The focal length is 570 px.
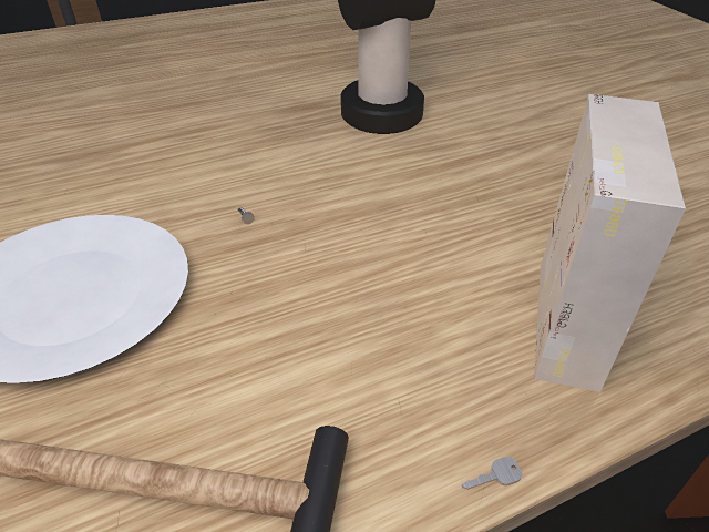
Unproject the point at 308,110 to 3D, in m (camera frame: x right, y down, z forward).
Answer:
(-0.070, -0.238, 0.881)

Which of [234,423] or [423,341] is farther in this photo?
[423,341]

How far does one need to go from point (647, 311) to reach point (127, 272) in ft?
1.744

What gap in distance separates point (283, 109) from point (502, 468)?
2.089 ft

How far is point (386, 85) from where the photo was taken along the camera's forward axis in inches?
31.55

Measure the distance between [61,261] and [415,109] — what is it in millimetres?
495

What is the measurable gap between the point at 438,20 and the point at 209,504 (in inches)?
41.45

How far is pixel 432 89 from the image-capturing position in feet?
3.071

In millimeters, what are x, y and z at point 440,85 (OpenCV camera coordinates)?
(143, -298, 945)

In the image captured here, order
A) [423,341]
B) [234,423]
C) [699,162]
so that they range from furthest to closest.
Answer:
[699,162]
[423,341]
[234,423]

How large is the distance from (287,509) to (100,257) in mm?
363

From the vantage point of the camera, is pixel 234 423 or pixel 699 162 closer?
pixel 234 423

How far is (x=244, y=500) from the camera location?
1.329 ft

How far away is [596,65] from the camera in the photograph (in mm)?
1006

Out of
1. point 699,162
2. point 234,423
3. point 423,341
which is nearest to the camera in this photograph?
point 234,423

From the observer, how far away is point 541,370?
494 mm

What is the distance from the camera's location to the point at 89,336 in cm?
54.2

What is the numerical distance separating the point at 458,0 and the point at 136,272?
999 millimetres

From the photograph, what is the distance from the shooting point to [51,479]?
0.426 metres

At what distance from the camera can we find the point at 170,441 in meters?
0.464

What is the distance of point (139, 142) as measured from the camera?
2.661ft

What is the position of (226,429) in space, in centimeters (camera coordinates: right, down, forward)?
(-10.4, 13.3, 47.2)
